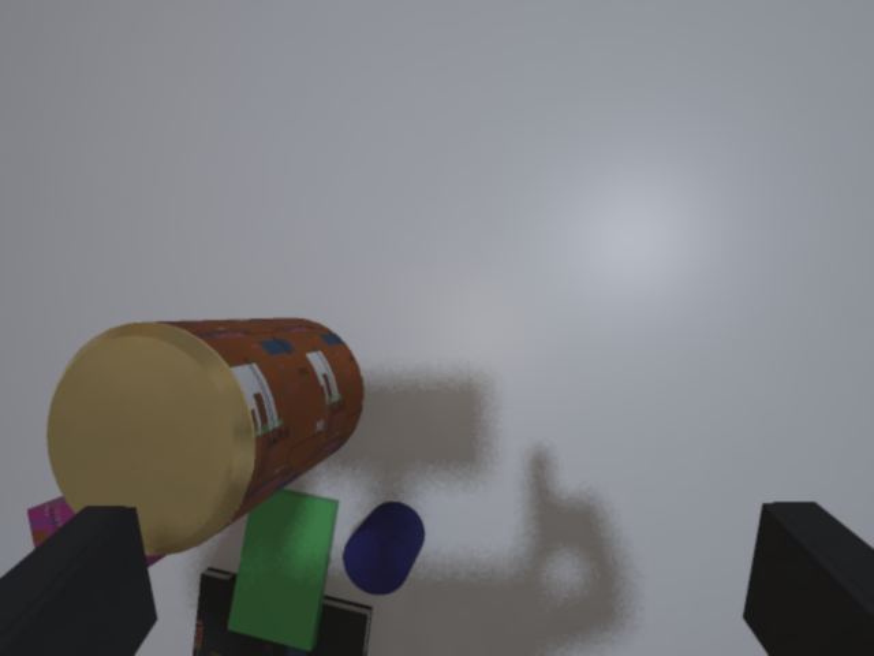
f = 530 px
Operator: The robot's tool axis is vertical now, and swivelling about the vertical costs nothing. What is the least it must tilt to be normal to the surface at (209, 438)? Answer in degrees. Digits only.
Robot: 0
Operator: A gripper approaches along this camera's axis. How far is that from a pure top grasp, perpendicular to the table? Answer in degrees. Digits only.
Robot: 11
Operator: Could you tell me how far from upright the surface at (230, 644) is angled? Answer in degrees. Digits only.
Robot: 90
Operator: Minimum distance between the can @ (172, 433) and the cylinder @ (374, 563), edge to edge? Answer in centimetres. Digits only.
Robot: 3.4
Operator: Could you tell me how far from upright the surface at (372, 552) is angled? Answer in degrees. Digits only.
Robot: 90
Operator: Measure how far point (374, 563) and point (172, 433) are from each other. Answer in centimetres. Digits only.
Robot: 11.3
